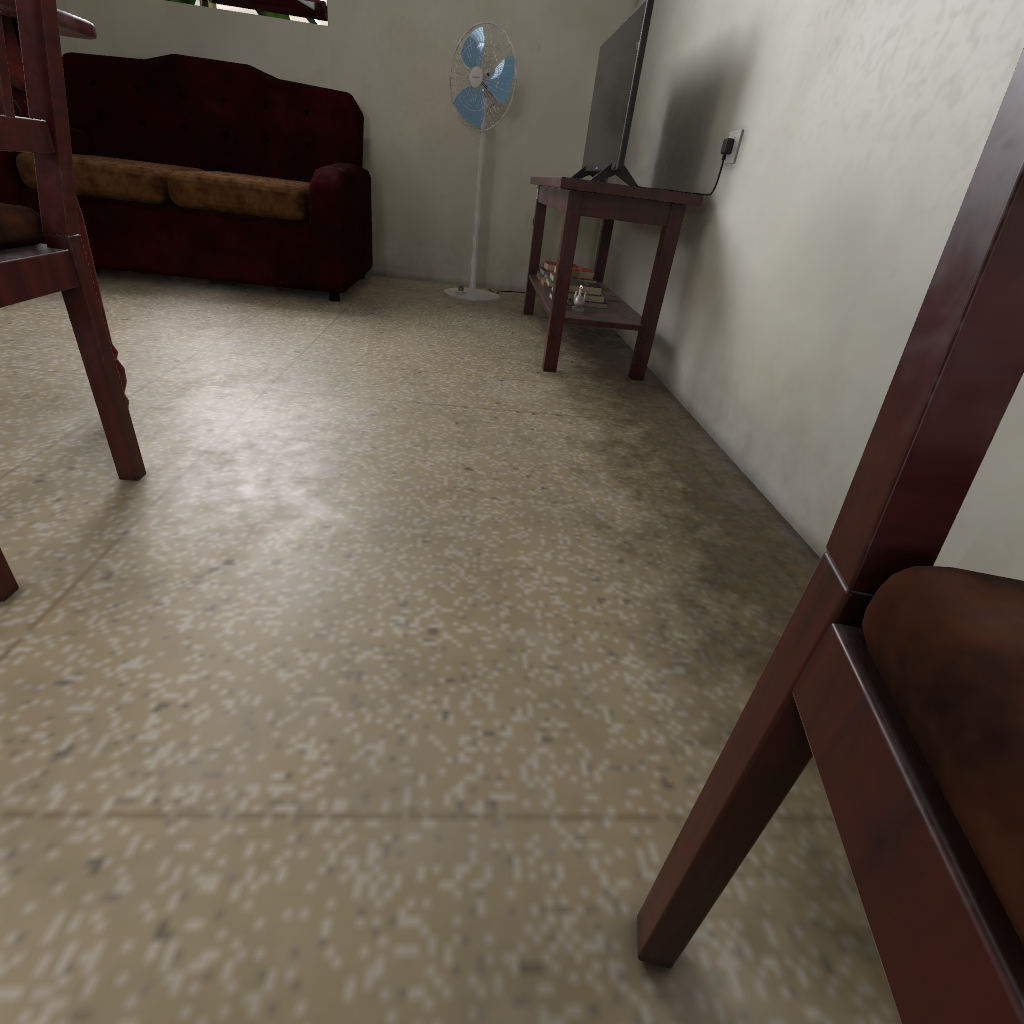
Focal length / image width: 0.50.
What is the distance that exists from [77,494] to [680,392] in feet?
5.588

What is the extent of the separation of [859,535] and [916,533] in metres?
0.022

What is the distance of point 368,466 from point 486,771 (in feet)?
2.578

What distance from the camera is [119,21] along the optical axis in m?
2.649

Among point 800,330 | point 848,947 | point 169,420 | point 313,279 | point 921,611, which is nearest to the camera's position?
point 921,611

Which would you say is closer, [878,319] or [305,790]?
[305,790]

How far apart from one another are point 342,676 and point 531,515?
532 mm

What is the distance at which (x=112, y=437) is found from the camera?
1.019m

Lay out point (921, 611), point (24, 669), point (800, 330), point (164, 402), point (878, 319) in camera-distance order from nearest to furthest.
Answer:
1. point (921, 611)
2. point (24, 669)
3. point (878, 319)
4. point (800, 330)
5. point (164, 402)

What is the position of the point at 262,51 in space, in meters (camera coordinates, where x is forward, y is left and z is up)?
(2.738, 1.275, 2.354)

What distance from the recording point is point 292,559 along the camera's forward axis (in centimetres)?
91.9

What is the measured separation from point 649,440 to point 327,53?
2811mm

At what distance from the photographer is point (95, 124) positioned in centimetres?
266.3

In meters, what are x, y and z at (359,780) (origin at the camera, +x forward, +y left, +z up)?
(0.604, 0.172, -0.303)

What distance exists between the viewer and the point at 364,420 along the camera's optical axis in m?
1.446

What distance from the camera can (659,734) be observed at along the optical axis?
70.1cm

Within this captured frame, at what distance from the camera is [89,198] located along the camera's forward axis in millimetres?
2315

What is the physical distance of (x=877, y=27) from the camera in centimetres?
104.9

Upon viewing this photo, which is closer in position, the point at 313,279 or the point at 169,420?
the point at 169,420

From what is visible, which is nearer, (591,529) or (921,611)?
(921,611)

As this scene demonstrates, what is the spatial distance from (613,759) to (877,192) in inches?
44.75

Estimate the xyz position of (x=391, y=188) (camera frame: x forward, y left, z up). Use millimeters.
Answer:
(3084, 694, 1863)

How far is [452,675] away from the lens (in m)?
0.745
